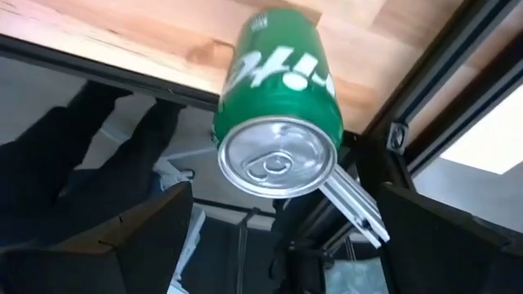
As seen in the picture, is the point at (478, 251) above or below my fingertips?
The point at (478, 251) appears below the fingertips in the picture.
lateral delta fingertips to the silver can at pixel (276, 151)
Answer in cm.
0.6cm to the left.
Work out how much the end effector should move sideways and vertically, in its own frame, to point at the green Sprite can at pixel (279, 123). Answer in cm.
Shift 0.5cm to the left and 2.5cm up.
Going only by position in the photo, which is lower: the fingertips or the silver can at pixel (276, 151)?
In the photo, the fingertips appear lower than the silver can at pixel (276, 151).
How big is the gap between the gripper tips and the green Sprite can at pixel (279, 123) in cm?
The gap is 2.9cm.
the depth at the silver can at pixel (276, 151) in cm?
Around 12.1cm.
